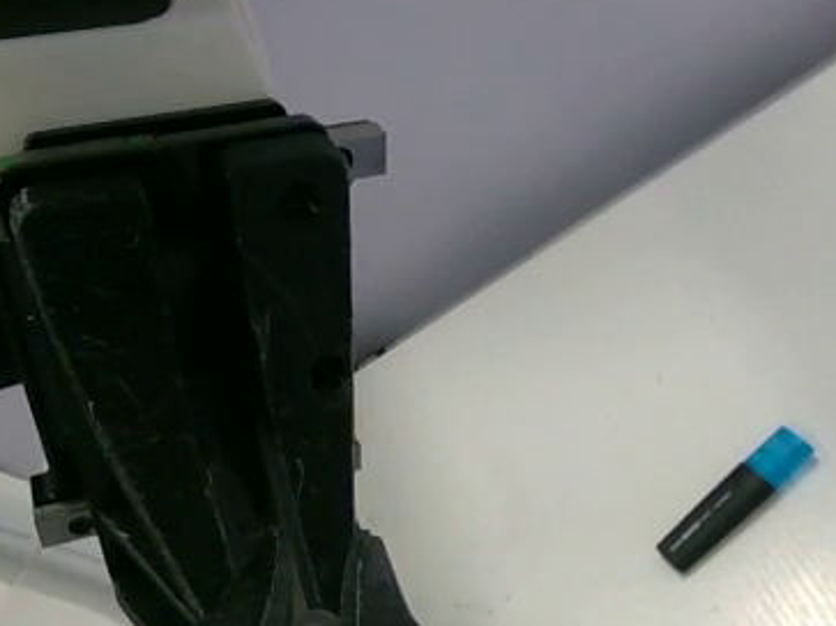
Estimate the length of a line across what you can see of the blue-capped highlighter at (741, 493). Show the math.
Physical size ≈ 10.5 cm
Opposite edges: (668, 562), (801, 438)
Size in pixels = √((801 − 668)² + (562 − 438)²) = 182 px
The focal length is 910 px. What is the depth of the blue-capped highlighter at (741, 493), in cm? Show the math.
Distance from the camera = focal length × physical size / size in pixels = 910 × 10.5 / 182 = 52.5 cm
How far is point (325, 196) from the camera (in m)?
0.162
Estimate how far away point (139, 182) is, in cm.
15.3
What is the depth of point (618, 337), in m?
0.656
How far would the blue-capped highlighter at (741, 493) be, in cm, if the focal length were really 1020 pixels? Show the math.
Distance from the camera = focal length × physical size / size in pixels = 1020 × 10.5 / 182 = 58.8 cm
